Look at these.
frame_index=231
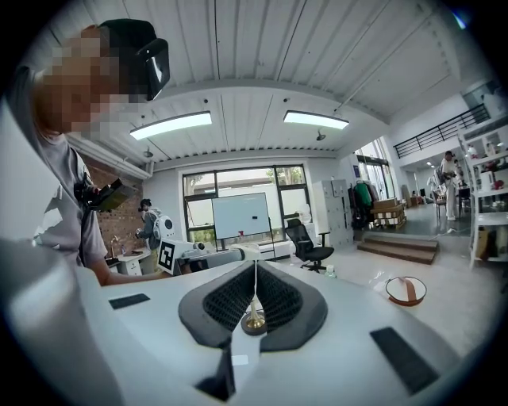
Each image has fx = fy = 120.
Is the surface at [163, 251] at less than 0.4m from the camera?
Yes.

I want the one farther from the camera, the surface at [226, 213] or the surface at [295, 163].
Looks like the surface at [295, 163].

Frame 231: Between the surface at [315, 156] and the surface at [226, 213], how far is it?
My estimate is 3.0m.

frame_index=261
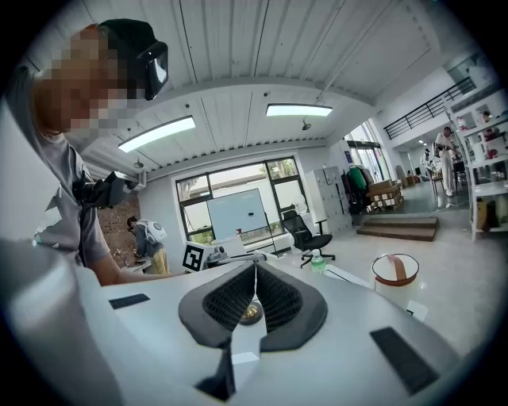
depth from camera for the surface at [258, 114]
It's about 1.9m away.

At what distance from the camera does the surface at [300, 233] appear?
It's about 1.9m away.

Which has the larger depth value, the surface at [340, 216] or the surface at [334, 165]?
The surface at [334, 165] is the more distant one.

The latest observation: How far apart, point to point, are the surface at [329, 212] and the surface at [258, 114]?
It comes to 2.7m.

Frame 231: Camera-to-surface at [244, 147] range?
2.8m or so.

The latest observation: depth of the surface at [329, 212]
About 2.7m from the camera.

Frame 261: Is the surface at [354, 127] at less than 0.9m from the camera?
No.

